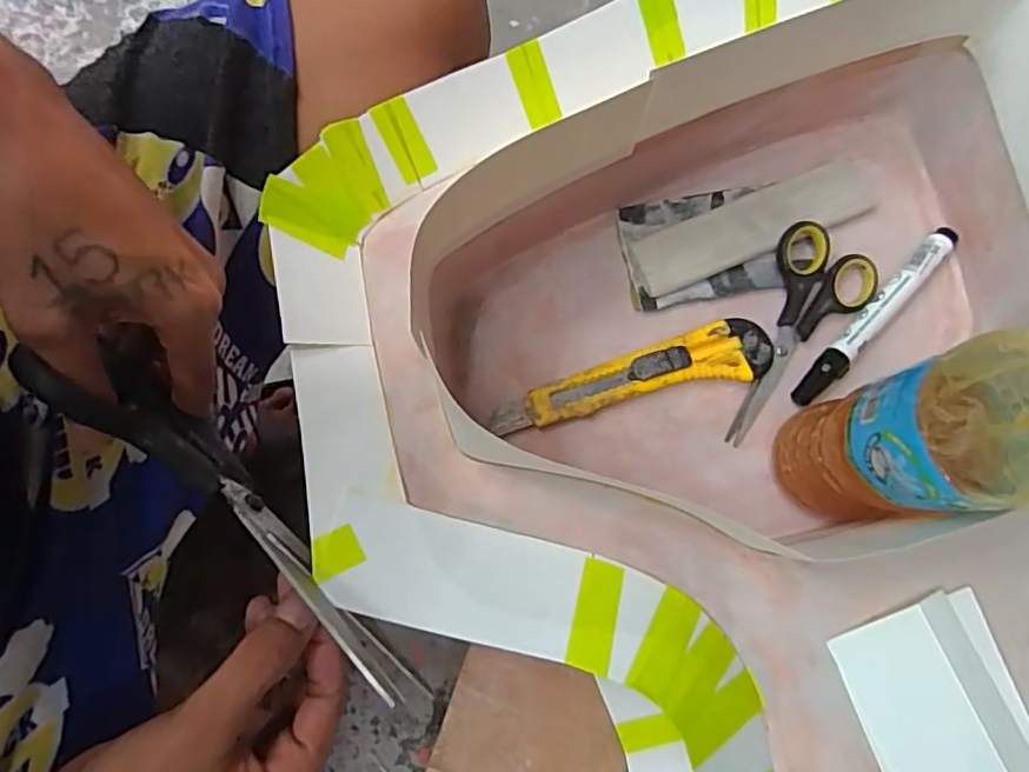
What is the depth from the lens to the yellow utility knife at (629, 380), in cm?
38.5
